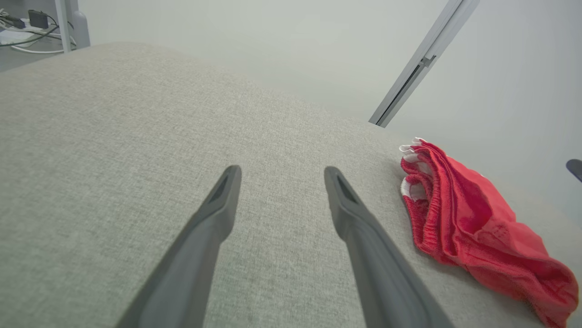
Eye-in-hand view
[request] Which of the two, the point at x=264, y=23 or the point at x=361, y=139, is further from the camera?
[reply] the point at x=264, y=23
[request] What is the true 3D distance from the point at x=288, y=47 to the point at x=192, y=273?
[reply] 677 millimeters
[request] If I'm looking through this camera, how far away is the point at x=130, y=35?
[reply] 683 millimeters
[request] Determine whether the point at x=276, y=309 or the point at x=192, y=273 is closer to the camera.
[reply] the point at x=192, y=273
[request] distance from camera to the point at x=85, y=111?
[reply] 199 millimeters
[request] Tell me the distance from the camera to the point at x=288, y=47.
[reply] 645 millimeters
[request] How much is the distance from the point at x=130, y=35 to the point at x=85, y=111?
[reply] 669 millimeters
